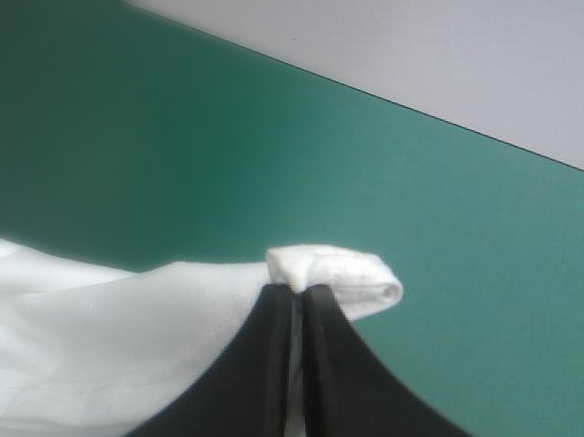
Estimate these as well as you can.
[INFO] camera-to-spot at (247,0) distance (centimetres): 55.4
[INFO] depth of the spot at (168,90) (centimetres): 47.3
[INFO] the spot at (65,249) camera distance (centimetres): 38.6
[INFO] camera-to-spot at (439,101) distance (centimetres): 49.9
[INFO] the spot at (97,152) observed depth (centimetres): 43.2
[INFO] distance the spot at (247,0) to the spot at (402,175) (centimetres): 28.3
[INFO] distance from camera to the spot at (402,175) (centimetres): 44.1
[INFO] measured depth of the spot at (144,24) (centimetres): 51.6
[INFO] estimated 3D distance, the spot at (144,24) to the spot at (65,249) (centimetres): 26.6
